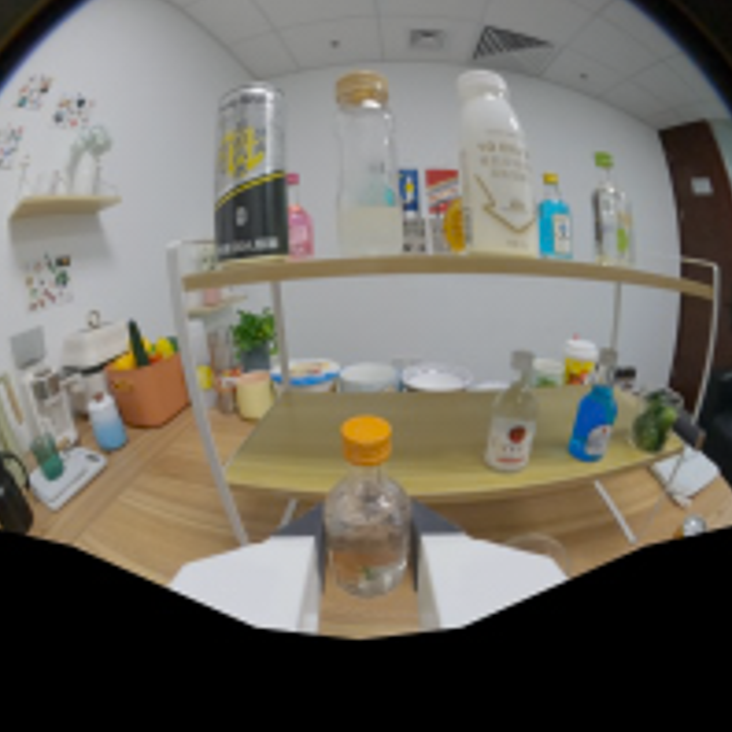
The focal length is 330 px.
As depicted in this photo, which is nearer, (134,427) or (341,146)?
(341,146)

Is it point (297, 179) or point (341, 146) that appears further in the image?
point (297, 179)

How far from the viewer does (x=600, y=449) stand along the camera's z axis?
22.0cm

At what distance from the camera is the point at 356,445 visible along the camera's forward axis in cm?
9.4

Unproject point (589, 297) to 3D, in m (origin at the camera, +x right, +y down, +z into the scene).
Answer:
(1.583, -0.459, 1.840)

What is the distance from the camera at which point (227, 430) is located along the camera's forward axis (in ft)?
2.083

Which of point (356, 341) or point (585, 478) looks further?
point (356, 341)

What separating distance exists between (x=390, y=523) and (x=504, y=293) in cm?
207.0

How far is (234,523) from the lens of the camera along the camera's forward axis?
25.9 centimetres

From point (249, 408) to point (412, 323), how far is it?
1.502m

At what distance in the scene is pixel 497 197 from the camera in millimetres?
171

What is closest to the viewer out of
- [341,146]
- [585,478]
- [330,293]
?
[341,146]

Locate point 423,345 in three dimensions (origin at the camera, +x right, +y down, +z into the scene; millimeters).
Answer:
(369, -128, 2055)

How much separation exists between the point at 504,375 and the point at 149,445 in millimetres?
2065

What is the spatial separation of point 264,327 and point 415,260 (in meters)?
1.320

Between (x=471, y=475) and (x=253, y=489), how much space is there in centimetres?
17.9

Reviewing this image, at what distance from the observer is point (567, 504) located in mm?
368

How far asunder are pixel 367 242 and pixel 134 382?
24.97 inches

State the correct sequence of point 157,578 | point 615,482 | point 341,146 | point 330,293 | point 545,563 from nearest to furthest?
point 545,563, point 341,146, point 157,578, point 615,482, point 330,293

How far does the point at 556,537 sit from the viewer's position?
1.040 ft

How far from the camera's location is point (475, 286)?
1.909 meters

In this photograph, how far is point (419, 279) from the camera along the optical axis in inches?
75.91

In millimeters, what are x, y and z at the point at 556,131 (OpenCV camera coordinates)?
(1363, -1623, 1483)
